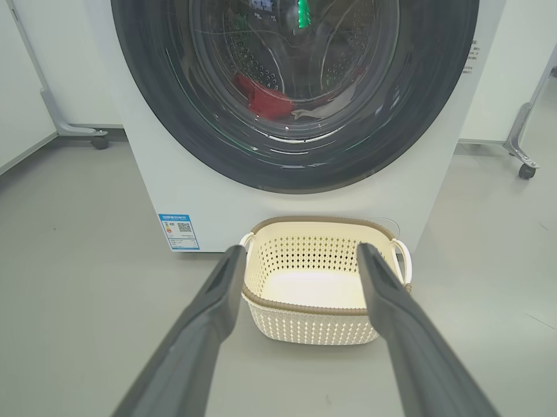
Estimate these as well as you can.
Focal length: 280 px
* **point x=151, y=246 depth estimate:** 67.4 cm.
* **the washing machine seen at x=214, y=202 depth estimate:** 56.8 cm.
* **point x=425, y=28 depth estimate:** 35.5 cm.
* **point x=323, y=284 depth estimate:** 58.2 cm.
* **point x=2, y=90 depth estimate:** 86.1 cm.
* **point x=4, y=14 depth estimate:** 84.6 cm.
